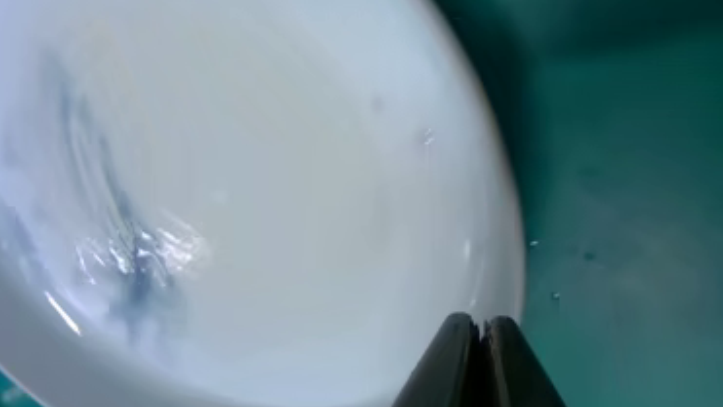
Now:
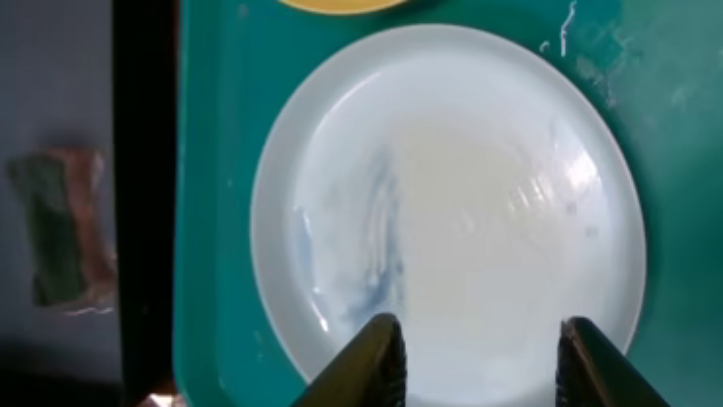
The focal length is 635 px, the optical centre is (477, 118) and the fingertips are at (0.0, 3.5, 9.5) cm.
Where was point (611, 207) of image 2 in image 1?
[448, 90]
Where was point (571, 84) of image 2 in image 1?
out of view
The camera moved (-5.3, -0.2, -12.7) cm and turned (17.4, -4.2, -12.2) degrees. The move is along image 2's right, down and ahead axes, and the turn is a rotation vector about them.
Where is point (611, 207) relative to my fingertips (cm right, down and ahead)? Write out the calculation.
Match in image 1: (448, 90)
Lens distortion: small
With the camera's turn undone = (448, 90) rotated by (-17.4, 4.2, 12.2) degrees = (480, 284)
Disparity in x = 480 - 611 = -131 px
Pixels from centre = 480 - 477 = 3 px
Depth = (focal length × move right - pixels from centre × move ahead) / disparity = (635 × (-5.3) - 3 × (-12.7)) / (-131) = (-3365.5 - (-38.1)) / (-131) = -3327.4 / (-131) = 25.4 cm
Right of the camera = (x - centre x) × depth / focal length = (611 - 477) × 25.4 / 635 = 5.4 cm
Down from the camera = (y - centre y) × depth / focal length = (207 - 118) × 25.4 / 635 = 3.6 cm
Offset = (right, down, depth) - fingertips = (5.4, 3.6, 25.4) - (0.0, 3.5, 9.5) = (5.4, 0.1, 15.9) cm
Is that point where the fingertips would close? no
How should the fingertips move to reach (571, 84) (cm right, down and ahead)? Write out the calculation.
Match in image 1: out of view, so can't triangulate
Depth by eye ≈ 26.1 cm
Right of the camera = (x - centre x) × depth / focal length = (571 - 477) × 26.1 / 635 = 3.9 cm
Down from the camera = (y - centre y) × depth / focal length = (84 - 118) × 26.1 / 635 = -1.4 cm
Offset = (right, down, depth) - fingertips = (3.9, -1.4, 26.1) - (0.0, 3.5, 9.5) = (3.9, -4.9, 16.6) cm
Is that point where the fingertips would close? no
